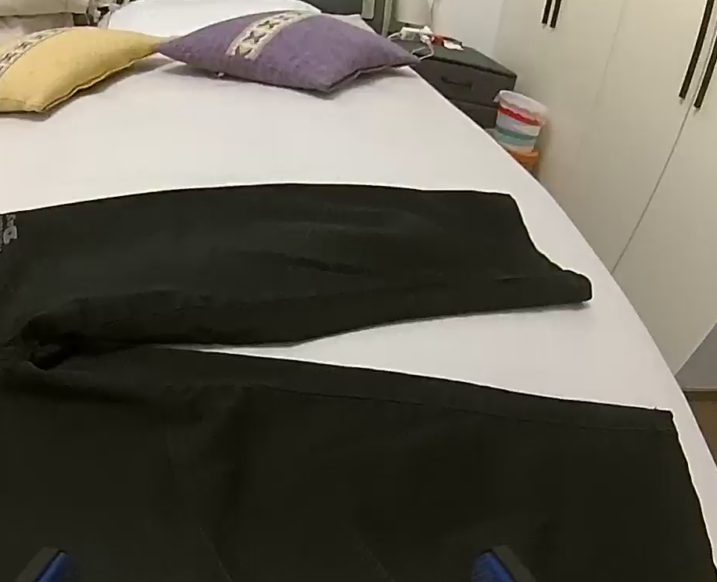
The distance between the camera and the point at (533, 112) comes out to 1.772 m.
The distance between the camera and the point at (61, 423) comes out to 0.209 m.
The distance between the camera and the point at (414, 454) comes out to 0.236 m.
The distance between the camera and the point at (408, 108) comes out to 0.851 m.
The distance between the camera and the point at (278, 455) comes out to 0.221 m.
The distance between the camera and the point at (188, 296) comes out to 0.295 m.
The point at (24, 96) sits 0.641 m from the camera.
The distance separating the point at (533, 112) and the point at (278, 455) is roughly 1.912 m.
